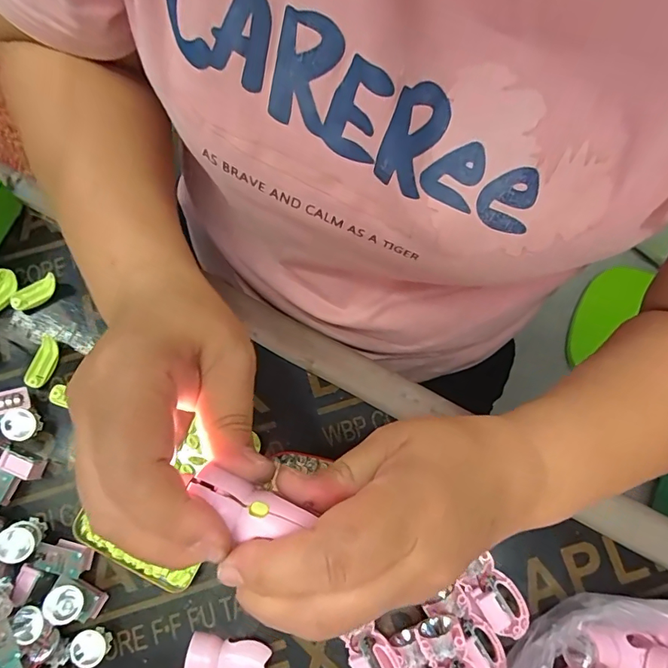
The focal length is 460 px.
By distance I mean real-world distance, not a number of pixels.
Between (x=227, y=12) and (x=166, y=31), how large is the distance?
1.36 inches

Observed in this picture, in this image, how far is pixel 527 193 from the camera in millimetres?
216

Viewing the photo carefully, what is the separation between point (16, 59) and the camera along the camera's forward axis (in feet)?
0.950

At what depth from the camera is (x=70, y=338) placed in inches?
14.37

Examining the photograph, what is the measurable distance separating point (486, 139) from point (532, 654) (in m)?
0.304

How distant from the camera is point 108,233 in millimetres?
246

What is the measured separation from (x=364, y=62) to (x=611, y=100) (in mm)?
96

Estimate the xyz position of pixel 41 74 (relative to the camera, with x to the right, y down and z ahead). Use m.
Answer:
(-0.168, -0.144, 0.281)

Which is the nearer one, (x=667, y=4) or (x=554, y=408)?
(x=667, y=4)

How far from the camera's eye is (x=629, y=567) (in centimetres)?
31.9

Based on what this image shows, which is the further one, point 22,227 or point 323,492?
point 22,227

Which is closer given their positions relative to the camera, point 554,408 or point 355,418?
point 554,408

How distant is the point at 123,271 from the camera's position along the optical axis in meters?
0.232

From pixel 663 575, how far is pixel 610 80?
332 mm

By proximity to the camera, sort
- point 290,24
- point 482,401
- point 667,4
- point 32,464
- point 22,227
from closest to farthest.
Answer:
1. point 667,4
2. point 290,24
3. point 32,464
4. point 22,227
5. point 482,401

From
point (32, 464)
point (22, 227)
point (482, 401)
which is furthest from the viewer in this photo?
point (482, 401)

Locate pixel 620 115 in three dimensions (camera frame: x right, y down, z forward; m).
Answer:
(0.109, -0.080, 0.191)

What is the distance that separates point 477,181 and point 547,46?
0.167ft

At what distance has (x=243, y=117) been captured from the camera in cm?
23.0

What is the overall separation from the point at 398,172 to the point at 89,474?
0.180m

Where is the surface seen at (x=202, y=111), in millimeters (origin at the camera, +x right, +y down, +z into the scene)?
(-63, -102, 234)

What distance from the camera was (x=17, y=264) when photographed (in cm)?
37.9

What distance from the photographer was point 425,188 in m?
0.226
